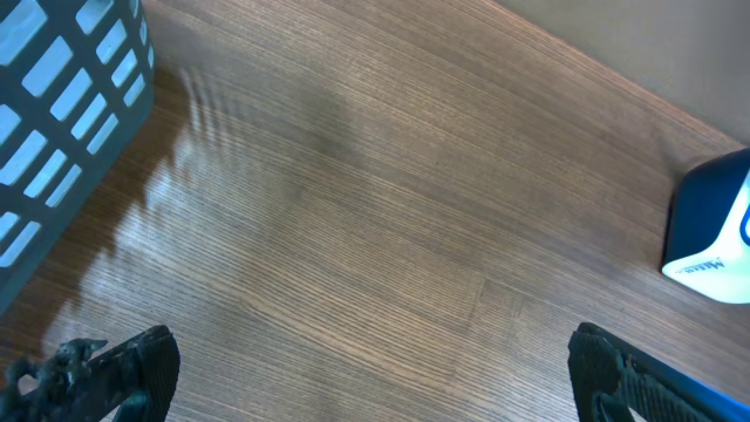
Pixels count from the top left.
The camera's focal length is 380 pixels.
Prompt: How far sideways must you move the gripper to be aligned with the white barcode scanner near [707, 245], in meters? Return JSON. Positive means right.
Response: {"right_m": 0.27}

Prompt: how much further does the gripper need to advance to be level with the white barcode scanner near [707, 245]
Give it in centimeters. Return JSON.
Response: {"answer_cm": 20}

